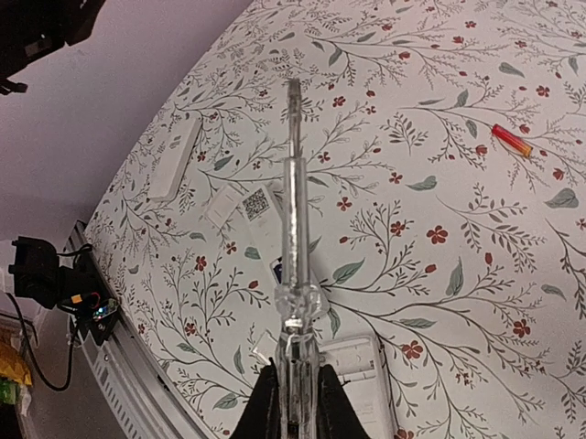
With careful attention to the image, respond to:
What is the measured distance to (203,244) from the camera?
0.359 m

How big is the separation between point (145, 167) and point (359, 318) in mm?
438

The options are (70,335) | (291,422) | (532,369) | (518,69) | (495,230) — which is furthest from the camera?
(70,335)

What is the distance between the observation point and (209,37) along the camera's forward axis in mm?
619

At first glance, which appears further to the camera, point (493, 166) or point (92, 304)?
point (92, 304)

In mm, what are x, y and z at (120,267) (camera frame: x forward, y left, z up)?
(425, 267, -76)

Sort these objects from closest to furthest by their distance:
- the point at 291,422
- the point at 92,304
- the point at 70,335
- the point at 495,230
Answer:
the point at 291,422
the point at 495,230
the point at 92,304
the point at 70,335

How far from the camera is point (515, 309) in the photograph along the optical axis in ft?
0.620

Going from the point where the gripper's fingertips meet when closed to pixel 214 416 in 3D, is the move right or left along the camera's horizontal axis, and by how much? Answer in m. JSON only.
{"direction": "left", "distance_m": 0.082}

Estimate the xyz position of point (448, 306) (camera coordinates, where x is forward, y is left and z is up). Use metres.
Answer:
(0.216, -0.119, -0.069)

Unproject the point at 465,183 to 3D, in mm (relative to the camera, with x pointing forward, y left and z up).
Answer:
(245, -150, 30)

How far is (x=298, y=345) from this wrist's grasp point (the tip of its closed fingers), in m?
0.017

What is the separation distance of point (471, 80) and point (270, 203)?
25.4 cm

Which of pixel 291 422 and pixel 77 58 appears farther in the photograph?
pixel 77 58

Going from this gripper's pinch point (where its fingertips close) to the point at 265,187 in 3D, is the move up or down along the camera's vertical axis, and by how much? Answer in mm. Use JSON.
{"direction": "up", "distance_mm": 84}

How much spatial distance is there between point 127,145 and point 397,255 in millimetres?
594

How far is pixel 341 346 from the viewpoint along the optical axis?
233mm

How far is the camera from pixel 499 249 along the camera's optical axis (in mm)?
212

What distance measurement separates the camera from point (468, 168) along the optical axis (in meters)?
0.249

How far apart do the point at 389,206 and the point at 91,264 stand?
0.486 m

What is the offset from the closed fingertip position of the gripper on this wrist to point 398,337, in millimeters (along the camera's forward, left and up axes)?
(132, -81, -42)

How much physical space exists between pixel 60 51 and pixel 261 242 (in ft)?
1.762

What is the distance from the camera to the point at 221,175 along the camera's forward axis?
0.392 metres

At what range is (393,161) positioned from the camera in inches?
11.31

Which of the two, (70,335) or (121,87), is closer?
(70,335)

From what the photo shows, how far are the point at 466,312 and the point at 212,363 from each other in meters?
0.243

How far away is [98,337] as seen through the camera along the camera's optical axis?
0.380 meters
